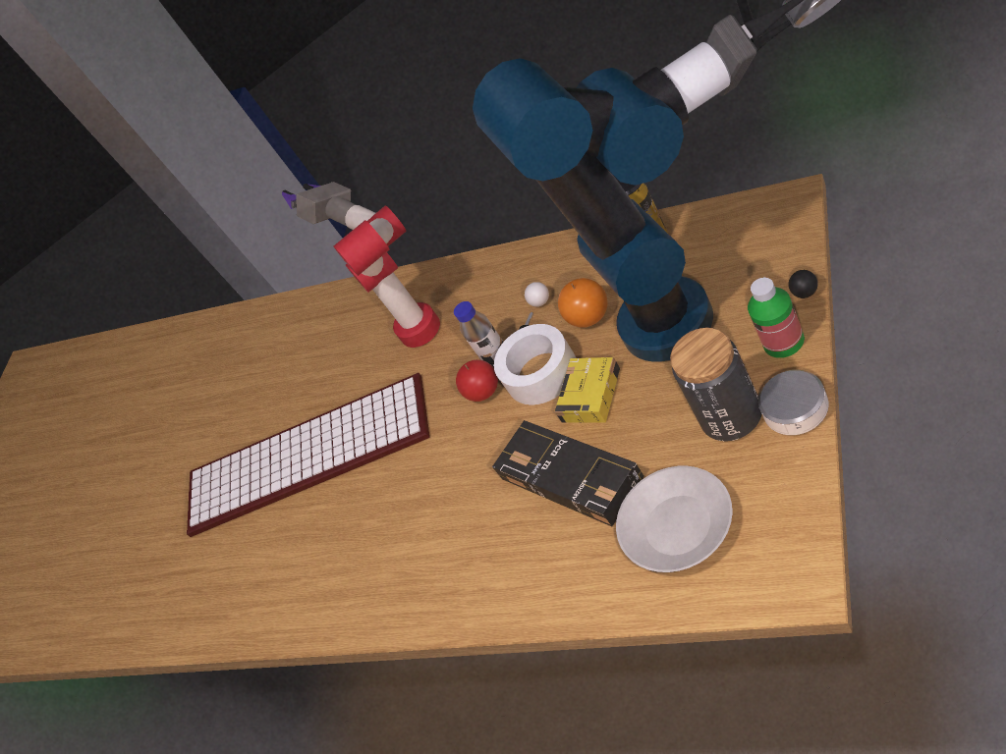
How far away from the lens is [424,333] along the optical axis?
1839mm

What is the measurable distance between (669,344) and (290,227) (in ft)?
4.50

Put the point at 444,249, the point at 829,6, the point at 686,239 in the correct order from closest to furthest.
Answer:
the point at 829,6 → the point at 686,239 → the point at 444,249

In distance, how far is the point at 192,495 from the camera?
1855mm

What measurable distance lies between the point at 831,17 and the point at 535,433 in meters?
1.97

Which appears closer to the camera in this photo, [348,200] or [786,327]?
[786,327]

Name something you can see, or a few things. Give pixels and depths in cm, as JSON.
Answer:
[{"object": "bottle", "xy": [774, 319], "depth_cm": 148.0}, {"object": "can", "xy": [793, 403], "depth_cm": 144.8}]

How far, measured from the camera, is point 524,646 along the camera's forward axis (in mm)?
1458

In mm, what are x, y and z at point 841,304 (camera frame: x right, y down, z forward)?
(738, -158, 2472)

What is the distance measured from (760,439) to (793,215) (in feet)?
1.29

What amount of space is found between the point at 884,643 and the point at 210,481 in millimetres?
1199

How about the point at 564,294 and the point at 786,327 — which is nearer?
the point at 786,327

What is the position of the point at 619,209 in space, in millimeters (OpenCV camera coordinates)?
(148, -213, 1444)

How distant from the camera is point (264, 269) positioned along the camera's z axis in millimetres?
2583

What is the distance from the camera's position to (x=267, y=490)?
1787 millimetres

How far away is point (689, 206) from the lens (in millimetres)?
1788

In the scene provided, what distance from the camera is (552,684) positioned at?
2225 mm

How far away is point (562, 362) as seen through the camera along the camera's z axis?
5.404 feet
